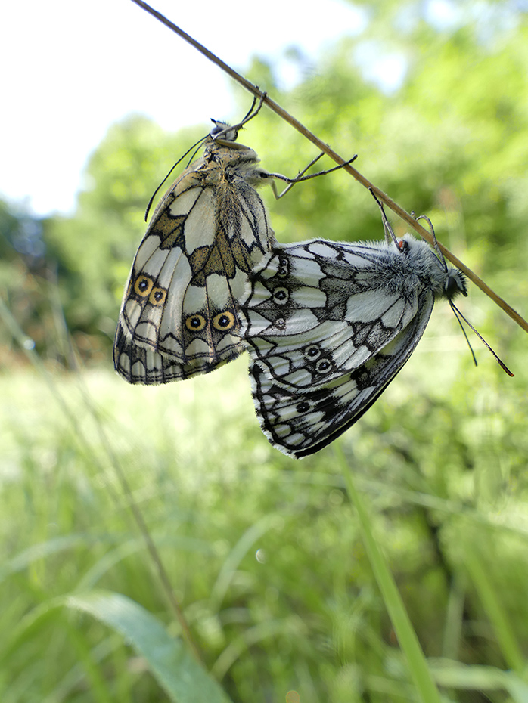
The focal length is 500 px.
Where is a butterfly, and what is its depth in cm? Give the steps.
Pixel: (197, 264)
Opposite edges: (150, 382), (261, 100)
Size in the image = √((261 - 150)² + (382 - 100)²) = 303 px
Physical size ≈ 3.7 cm
Distance from the camera = focal length × physical size / size in the image = 500 × 3.7 / 303 = 6.1 cm
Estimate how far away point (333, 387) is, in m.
0.057
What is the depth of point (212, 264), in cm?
6.2
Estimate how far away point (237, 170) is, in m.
0.059
